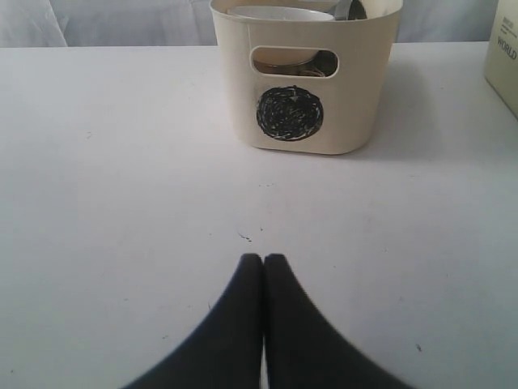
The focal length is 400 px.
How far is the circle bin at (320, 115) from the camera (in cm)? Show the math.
True size: about 15.1 cm
Edges: (224, 77), (384, 77)
Size in pixels = 384 - 224 = 160 px
Depth = focal length * true size / size in pixels = 400 * 15.1 / 160 = 37.8 cm
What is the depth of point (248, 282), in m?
0.10
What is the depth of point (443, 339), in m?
0.26
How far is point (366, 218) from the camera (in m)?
0.35
